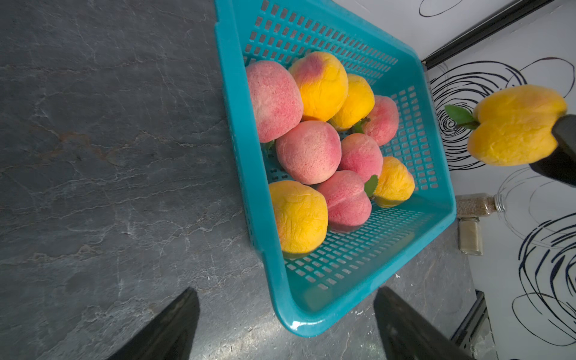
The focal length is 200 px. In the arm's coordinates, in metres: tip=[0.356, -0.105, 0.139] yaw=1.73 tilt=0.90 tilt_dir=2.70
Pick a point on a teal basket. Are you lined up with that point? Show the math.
Teal basket: at (319, 285)
Spot straight below the gripper: (209, 262)
Offset right in the image ≈ 0.063 m
Offset up in the image ≈ -0.012 m
Image right, in the arm's axes = (cos(yaw), sin(yaw)) = (cos(1.73), sin(1.73)) = (-0.159, 0.987)
Image up, in the arm's axes = (-sin(yaw), cos(yaw)) = (-0.987, -0.159)
Move = offset right · image right + offset up · image up = 0.063 · (-0.159, 0.987) + (-0.012) · (-0.987, -0.159) = (0.002, 0.064) m
Target = tip + move = (0.356, -0.105) + (0.002, 0.064) = (0.358, -0.041) m
Length of the move = √(0.002² + 0.064²) = 0.064 m
Lined up (within 0.02 m)? 0.064 ≥ 0.02, so no
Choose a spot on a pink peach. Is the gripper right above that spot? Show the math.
Pink peach: at (309, 150)
Spot straight below the gripper: (209, 262)
Offset right in the image ≈ 0.077 m
Offset up in the image ≈ 0.106 m
Image right, in the arm's axes = (cos(yaw), sin(yaw)) = (cos(1.73), sin(1.73)) = (-0.159, 0.987)
Image up, in the arm's axes = (-sin(yaw), cos(yaw)) = (-0.987, -0.159)
Move = offset right · image right + offset up · image up = 0.077 · (-0.159, 0.987) + 0.106 · (-0.987, -0.159) = (-0.117, 0.059) m
Target = tip + move = (0.356, -0.105) + (-0.117, 0.059) = (0.239, -0.046) m
Length of the move = √((-0.117)² + 0.059²) = 0.131 m
Lined up (within 0.02 m)? 0.131 ≥ 0.02, so no
